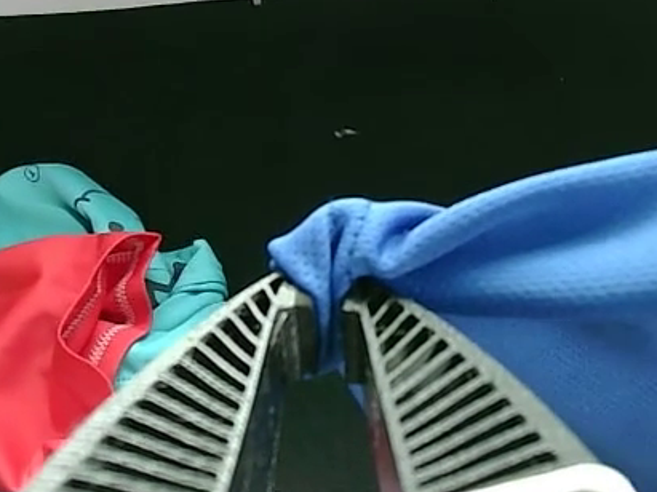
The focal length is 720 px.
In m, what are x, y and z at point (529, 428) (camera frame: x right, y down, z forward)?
(0.025, 0.023, 0.090)

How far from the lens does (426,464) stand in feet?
0.29

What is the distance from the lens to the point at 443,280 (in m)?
0.13

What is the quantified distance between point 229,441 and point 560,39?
1.904ft

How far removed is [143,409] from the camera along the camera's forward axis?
0.10 meters

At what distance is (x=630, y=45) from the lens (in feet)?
1.86

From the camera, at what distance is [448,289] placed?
130 millimetres

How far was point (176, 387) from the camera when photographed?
0.335 ft

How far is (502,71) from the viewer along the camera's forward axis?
591 millimetres

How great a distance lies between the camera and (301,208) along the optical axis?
539mm

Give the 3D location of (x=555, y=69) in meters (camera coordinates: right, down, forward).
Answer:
(0.188, -0.146, 0.578)
